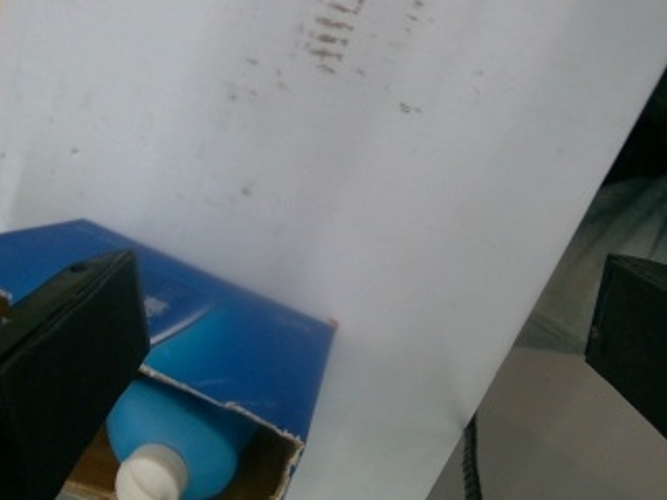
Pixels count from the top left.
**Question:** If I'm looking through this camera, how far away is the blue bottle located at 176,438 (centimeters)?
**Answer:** Approx. 23.6 cm.

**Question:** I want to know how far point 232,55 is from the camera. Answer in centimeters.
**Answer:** Approx. 35.8 cm.

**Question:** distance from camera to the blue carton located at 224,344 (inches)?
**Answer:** Approx. 11.6 in.

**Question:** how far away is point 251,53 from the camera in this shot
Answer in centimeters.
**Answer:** Approx. 35.6 cm.

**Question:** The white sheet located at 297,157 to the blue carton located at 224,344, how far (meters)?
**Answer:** Approx. 0.163 m.

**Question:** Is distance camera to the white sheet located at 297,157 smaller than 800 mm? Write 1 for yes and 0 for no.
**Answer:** 1

